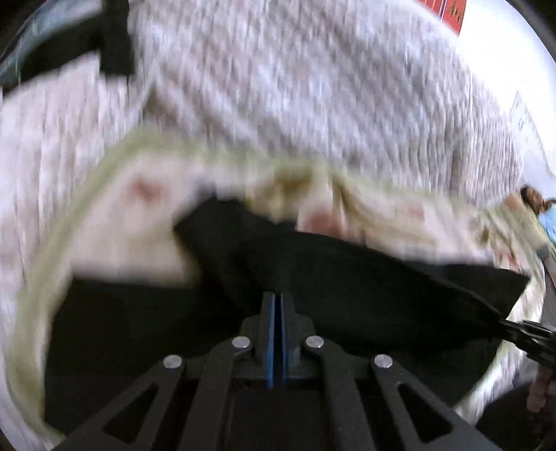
**I wonder if the spot at (252, 361) is further away from the camera than the spot at (410, 117).
A. No
B. Yes**
A.

**Which is at less depth: the spot at (167, 248) or the spot at (462, 238)?
A. the spot at (462, 238)
B. the spot at (167, 248)**
B.

**Distance of the spot at (99, 308) from the lens?
A. 13.4 centimetres
B. 5.3 centimetres
C. 3.3 centimetres
D. 8.5 centimetres**
A.

